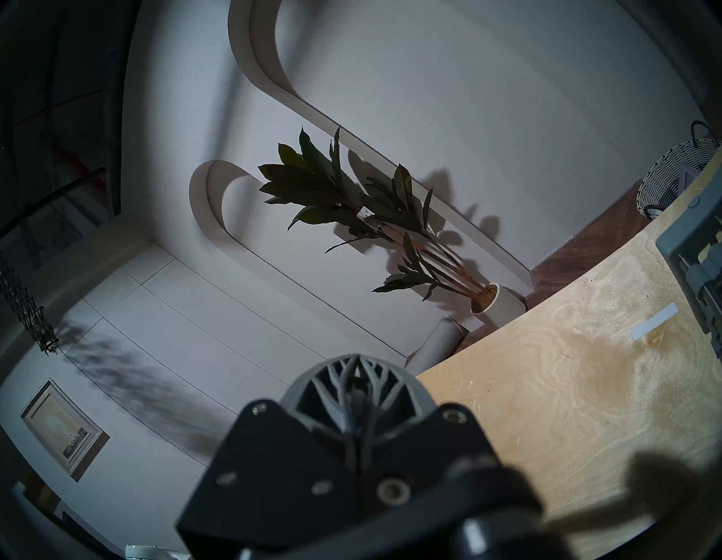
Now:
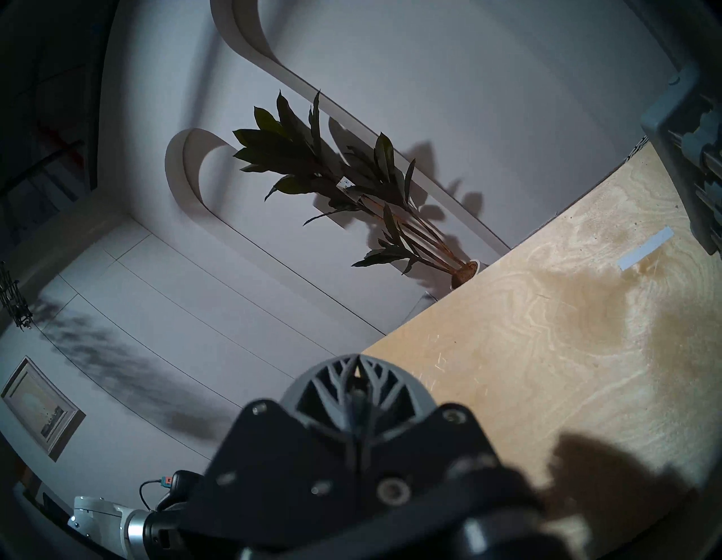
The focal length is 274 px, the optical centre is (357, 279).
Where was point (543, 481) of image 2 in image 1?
[562, 514]
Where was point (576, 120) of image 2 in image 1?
[589, 143]
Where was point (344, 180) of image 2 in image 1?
[364, 209]
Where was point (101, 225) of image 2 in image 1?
[126, 251]
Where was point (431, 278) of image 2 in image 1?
[450, 301]
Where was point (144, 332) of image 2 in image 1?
[168, 355]
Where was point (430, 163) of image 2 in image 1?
[446, 189]
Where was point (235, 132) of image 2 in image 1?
[260, 167]
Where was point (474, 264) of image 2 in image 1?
[493, 288]
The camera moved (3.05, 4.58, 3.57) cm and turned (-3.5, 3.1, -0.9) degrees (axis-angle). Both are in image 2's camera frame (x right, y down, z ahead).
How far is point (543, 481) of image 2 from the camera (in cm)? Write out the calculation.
Match in image 1: (562, 514)
Lens distortion: too large to triangulate
Depth by eye ≈ 12.5 cm
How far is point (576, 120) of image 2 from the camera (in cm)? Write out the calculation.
Match in image 1: (589, 143)
Lens distortion: too large to triangulate
Depth by eye ≈ 107.7 cm
